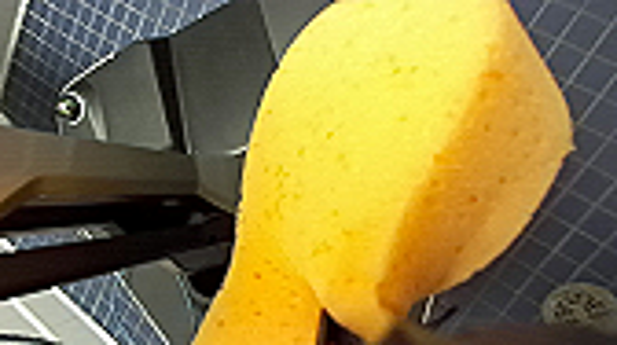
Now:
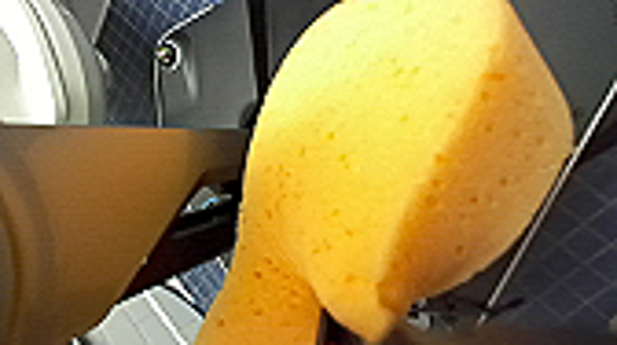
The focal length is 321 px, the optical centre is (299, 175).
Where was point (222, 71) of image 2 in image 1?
[132, 119]
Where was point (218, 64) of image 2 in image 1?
[127, 112]
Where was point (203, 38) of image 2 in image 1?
[109, 87]
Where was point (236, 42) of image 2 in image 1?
[144, 88]
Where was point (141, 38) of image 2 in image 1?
[51, 90]
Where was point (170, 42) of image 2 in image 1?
[73, 94]
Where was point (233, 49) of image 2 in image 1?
[141, 95]
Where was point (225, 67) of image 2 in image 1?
[135, 115]
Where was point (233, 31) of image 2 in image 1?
[139, 77]
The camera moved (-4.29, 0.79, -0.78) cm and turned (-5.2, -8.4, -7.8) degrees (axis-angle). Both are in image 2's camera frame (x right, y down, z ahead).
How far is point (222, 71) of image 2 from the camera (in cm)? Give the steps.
Same point in image 1: (132, 119)
Lens distortion: small
With the camera's turn undone = (132, 119) rotated by (5.2, 8.4, 7.8) degrees = (195, 74)
Shift in x = 195 - 222 = -27 px
Pixels from centre = 195 - 299 = -104 px
Depth = (focal length * move right - pixels from centre * move ahead) / shift = (321 * (-4.29) - (-104) * (-0.78)) / (-27) = (-1377.09 - 81.12) / (-27) = -1458.21 / (-27) = 54.0 cm
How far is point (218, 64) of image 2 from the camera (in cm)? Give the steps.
Same point in image 1: (127, 112)
Lens distortion: small
With the camera's turn undone = (127, 112) rotated by (5.2, 8.4, 7.8) degrees = (191, 67)
Shift in x = 191 - 218 = -27 px
Pixels from centre = 191 - 299 = -108 px
Depth = (focal length * move right - pixels from centre * move ahead) / shift = (321 * (-4.29) - (-108) * (-0.78)) / (-27) = (-1377.09 - 84.24) / (-27) = -1461.33 / (-27) = 54.1 cm
